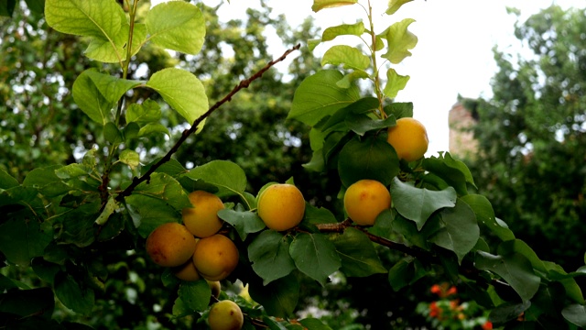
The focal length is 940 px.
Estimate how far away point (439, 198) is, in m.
0.776
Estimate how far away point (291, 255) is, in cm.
78.1
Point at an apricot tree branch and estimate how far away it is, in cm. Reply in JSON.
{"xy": [198, 123], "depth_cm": 74.6}
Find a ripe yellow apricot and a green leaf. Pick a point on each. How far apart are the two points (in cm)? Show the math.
Ripe yellow apricot: at (170, 245), depth ~ 80.9 cm
Green leaf: at (320, 97), depth ~ 87.5 cm
Difference across the image ~ 18.6 cm
Depth difference = 87.5 - 80.9 = 6.6 cm
Distance = sqrt(difference across the image**2 + depth difference**2) = sqrt(18.6**2 + 6.6**2) = 19.7 cm
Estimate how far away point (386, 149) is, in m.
0.823
